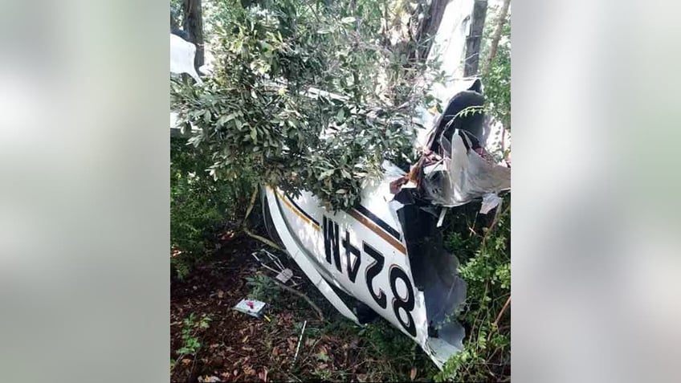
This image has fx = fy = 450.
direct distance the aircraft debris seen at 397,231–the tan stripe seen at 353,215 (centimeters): 42
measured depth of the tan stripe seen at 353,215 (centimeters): 400
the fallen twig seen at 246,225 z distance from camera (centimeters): 396
